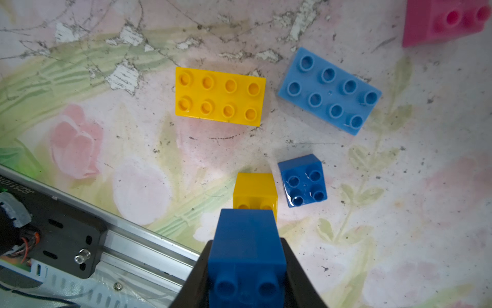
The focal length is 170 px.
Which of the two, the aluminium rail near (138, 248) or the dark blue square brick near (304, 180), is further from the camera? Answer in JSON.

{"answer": "aluminium rail"}

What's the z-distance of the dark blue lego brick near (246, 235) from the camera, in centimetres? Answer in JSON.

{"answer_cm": 8.5}

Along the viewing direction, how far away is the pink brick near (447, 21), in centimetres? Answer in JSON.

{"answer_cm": 10.3}

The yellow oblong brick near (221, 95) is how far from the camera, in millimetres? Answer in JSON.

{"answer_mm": 123}

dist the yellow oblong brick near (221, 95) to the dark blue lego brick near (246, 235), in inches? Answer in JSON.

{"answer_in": 3.4}

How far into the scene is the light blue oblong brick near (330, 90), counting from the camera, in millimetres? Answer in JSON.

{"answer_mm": 118}

